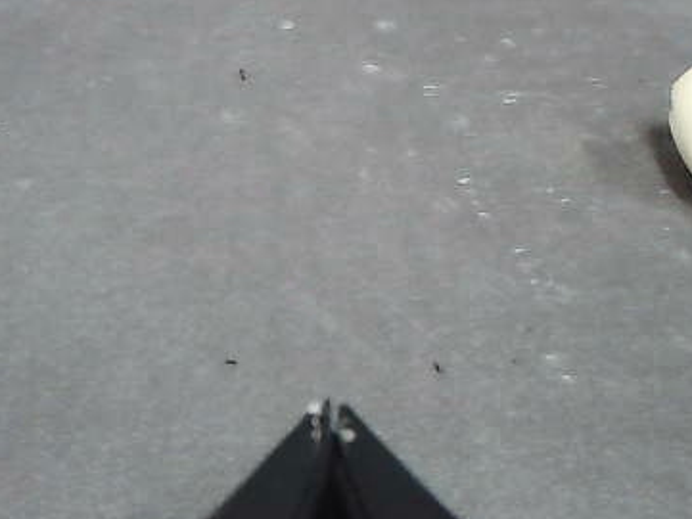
[request] Could you tell me how far apart pixel (92, 458) and pixel (503, 165) really are in millimeters?
[reply] It's about 248mm.
[request] Which is at a greater distance from the camera, pixel (503, 165) or pixel (41, 320)?
[reply] The farther one is pixel (503, 165).
[request] Is pixel (92, 458) located more distant from the camera compared to pixel (570, 315)? True or false?
[reply] False.
[request] please estimate depth for pixel (207, 341)
Use millimeters.
[reply] Estimated at 310mm.
[request] Tell me the distance from the viewpoint to pixel (54, 401). Use millimeters.
[reply] About 282mm from the camera.
